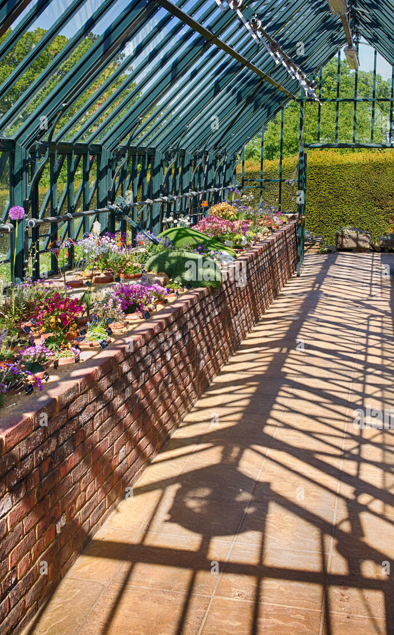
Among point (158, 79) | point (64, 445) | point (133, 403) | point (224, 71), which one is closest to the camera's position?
point (64, 445)

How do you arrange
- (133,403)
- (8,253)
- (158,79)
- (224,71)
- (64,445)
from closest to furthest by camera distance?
(64,445) < (133,403) < (8,253) < (158,79) < (224,71)

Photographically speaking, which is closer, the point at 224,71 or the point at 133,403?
the point at 133,403

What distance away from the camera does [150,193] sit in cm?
1087

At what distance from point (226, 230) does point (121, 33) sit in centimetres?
445

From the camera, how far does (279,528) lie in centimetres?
442

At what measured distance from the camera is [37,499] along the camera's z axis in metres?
3.50

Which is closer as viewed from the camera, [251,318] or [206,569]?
[206,569]

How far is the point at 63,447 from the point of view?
3.79 metres

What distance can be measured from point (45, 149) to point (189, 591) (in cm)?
476

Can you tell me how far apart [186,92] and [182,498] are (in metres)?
6.21

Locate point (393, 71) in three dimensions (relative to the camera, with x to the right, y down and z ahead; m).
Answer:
(4.51, -5.64, 16.42)

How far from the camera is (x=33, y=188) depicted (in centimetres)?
707

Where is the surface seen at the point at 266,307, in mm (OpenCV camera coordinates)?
(1047, -155, 10899)

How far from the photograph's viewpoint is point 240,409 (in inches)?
255

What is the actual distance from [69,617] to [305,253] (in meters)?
15.2

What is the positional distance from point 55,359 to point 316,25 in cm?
986

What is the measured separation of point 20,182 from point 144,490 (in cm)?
330

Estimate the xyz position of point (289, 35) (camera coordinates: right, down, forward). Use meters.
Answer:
(1.40, -4.29, 10.90)

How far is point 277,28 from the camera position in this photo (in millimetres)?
9827

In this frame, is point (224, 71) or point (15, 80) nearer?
point (15, 80)

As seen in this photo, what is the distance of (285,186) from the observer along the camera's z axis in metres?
19.6

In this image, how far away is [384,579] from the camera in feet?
12.8
